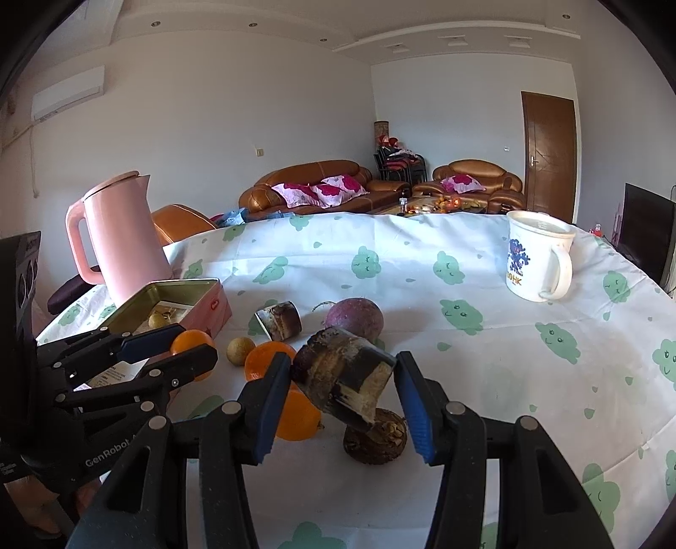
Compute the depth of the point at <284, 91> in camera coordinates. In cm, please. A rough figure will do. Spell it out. Two hundred fifty-three centimetres
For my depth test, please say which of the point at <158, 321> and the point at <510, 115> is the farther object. The point at <510, 115>
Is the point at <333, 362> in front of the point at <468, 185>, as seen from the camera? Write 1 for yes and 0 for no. 1
